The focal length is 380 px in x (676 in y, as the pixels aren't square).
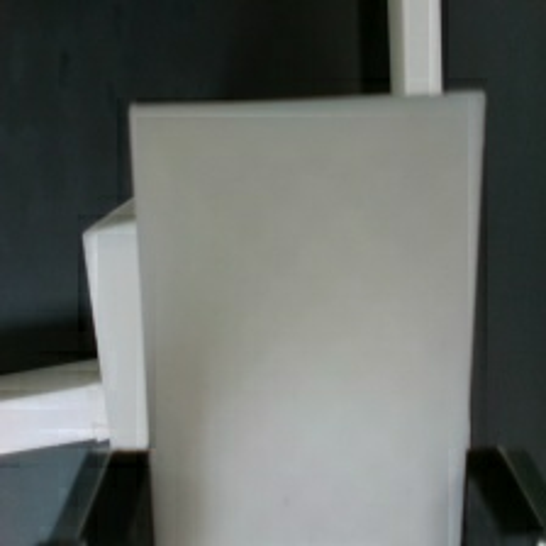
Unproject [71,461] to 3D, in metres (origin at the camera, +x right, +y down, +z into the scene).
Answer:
(-0.148, 0.078, 0.279)

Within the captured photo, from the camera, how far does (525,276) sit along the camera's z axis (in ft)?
0.85

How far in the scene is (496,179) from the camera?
251mm

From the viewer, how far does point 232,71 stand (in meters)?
0.24

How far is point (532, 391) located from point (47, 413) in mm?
324

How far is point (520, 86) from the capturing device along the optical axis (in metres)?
0.24

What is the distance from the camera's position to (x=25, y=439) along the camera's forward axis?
9.51 inches

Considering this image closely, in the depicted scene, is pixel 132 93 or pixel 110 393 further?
pixel 132 93

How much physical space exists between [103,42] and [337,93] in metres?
0.15

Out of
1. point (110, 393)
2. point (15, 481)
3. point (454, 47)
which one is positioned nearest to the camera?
point (110, 393)

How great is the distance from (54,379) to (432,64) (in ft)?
0.84

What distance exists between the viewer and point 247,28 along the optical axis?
0.24 m

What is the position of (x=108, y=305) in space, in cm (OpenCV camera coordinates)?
(-5.5, 0.7, 12.5)

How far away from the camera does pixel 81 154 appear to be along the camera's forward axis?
0.25m

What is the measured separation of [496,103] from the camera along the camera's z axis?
0.803 ft

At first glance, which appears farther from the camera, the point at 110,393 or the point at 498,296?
the point at 498,296

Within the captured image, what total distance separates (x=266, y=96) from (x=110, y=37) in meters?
0.10

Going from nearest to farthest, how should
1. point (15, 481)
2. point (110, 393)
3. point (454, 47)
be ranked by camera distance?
point (110, 393)
point (454, 47)
point (15, 481)

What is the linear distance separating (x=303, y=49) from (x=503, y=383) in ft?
0.62

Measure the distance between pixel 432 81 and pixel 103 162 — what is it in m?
0.20

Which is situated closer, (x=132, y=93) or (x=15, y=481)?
(x=132, y=93)

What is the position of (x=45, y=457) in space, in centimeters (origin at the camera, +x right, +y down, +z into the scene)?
(-16.7, 7.6, 27.8)

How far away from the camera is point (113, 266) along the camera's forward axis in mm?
123
